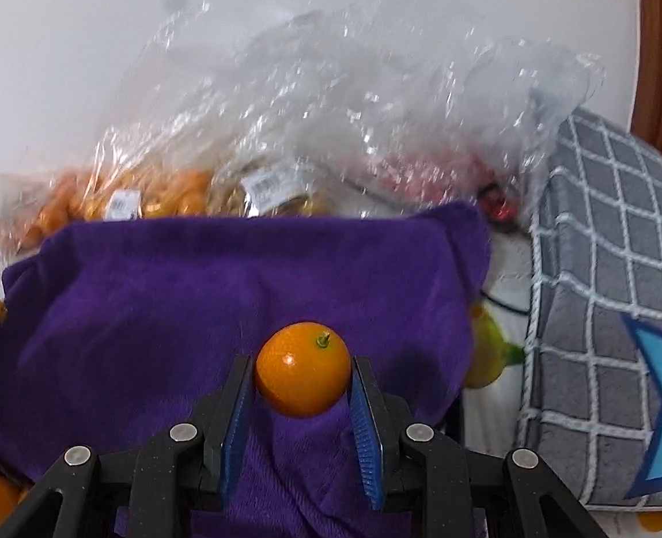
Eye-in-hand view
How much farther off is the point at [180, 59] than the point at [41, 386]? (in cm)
10.9
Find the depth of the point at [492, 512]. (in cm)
6.3
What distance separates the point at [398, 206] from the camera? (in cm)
26.2
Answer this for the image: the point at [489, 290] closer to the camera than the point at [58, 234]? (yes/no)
Yes
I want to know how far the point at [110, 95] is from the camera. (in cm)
32.6
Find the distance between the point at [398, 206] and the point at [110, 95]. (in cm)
35.6
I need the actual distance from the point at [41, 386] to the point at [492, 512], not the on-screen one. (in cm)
26.5
